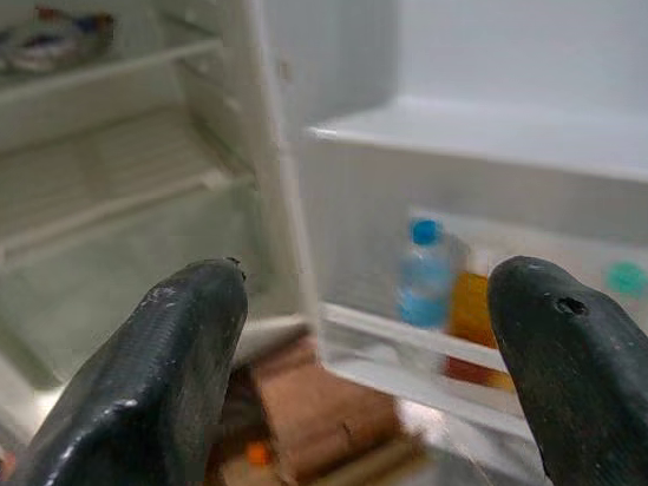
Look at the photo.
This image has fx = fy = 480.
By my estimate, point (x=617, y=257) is 15.6 inches from the camera.
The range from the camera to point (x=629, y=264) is 15.5 inches.
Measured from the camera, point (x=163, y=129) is 29.4 inches away.
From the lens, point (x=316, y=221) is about 19.9 inches away.
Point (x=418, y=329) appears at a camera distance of 19.4 inches.
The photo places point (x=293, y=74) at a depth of 16.6 inches.
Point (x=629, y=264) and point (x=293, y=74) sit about 12.9 inches from each other.
